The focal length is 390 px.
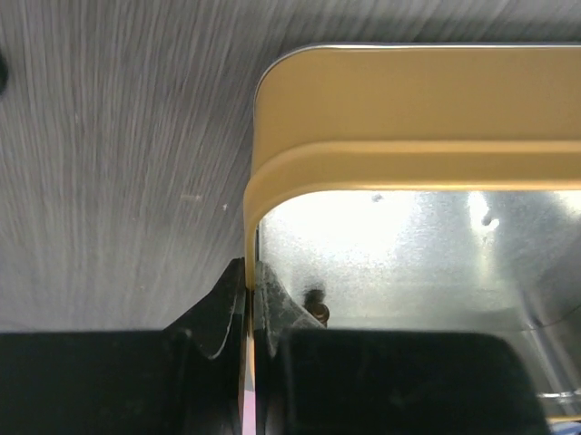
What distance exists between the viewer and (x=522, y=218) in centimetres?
18.0

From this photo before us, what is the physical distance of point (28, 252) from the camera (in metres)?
0.237

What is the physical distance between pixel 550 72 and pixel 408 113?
4.6cm

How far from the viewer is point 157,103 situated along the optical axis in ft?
0.517

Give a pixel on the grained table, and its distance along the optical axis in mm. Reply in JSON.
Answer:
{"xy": [98, 181], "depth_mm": 190}

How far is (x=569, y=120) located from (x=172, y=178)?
15.2 centimetres

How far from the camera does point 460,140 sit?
9.2 centimetres

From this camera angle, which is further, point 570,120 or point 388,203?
point 388,203

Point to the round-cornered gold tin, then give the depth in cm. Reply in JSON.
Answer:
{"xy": [434, 100], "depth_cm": 10.2}

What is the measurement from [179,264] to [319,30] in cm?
15.9

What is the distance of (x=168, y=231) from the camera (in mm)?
216

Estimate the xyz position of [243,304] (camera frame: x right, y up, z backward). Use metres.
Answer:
(-0.012, -0.022, -0.099)

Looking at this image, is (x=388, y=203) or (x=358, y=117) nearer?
(x=358, y=117)

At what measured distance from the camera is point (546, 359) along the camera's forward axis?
227 mm

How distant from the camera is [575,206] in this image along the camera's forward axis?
174mm

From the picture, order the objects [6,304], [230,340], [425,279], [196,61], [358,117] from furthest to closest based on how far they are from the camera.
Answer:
[6,304]
[425,279]
[196,61]
[358,117]
[230,340]

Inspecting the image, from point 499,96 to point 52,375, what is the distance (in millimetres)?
112

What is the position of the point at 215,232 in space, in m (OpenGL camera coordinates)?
(-0.042, -0.008, -0.215)

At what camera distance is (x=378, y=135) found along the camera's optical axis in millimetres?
93
